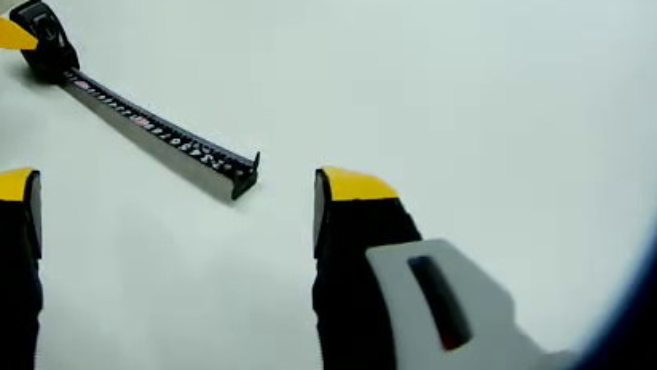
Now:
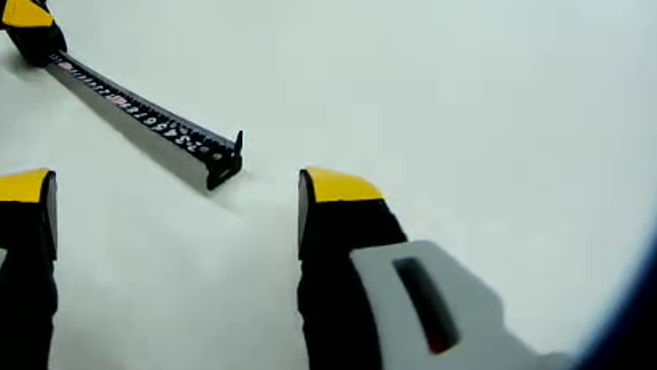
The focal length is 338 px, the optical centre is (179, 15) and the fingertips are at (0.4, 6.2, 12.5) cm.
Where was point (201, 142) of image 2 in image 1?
[223, 161]
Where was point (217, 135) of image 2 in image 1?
[237, 154]
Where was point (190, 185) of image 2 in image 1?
[214, 197]
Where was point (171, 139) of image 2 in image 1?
[196, 158]
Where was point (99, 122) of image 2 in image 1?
[120, 138]
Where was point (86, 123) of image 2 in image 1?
[105, 139]
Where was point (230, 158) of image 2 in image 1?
[249, 174]
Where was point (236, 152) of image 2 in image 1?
[254, 169]
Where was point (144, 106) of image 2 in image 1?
[167, 127]
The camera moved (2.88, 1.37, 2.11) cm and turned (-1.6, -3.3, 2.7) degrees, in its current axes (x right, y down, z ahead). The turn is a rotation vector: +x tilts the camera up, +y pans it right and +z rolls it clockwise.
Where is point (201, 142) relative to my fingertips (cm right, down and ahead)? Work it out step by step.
Match in image 1: (223, 161)
Lens distortion: small
With the camera's turn undone = (223, 161) rotated by (1.6, 3.3, -2.7) degrees = (249, 149)
Shift in x = 249 − 201 = 48 px
Pixels from centre = 249 − 179 = 70 px
Depth = (focal length × move right − pixels from centre × move ahead) ÷ shift = (338 × 2.88 − 70 × 2.11) ÷ 48 = (973.44 − 147.7) ÷ 48 = 825.74 ÷ 48 = 17.2 cm
Right of the camera ≈ 1.2 cm
Down from the camera ≈ 6.8 cm
From the fingertips = (right, down, depth) − fingertips = (1.2, 6.8, 17.2) − (0.4, 6.2, 12.5) = (0.8, 0.6, 4.7) cm
Would the fingertips close on that exact spot? no
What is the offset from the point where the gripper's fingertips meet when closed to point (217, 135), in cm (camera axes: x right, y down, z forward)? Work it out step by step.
Match in image 1: (237, 154)
Lens distortion: small
With the camera's turn undone = (237, 154) rotated by (1.6, 3.3, -2.7) degrees = (263, 141)
Shift in x = 263 − 217 = 46 px
Pixels from centre = 263 − 179 = 84 px
Depth = (focal length × move right − pixels from centre × move ahead) ÷ shift = (338 × 2.88 − 84 × 2.11) ÷ 46 = (973.44 − 177.24) ÷ 46 = 796.2 ÷ 46 = 17.3 cm
Right of the camera ≈ 2.1 cm
Down from the camera ≈ 6.5 cm
From the fingertips = (right, down, depth) − fingertips = (2.1, 6.5, 17.3) − (0.4, 6.2, 12.5) = (1.7, 0.3, 4.8) cm
Would the fingertips close on that exact spot? no
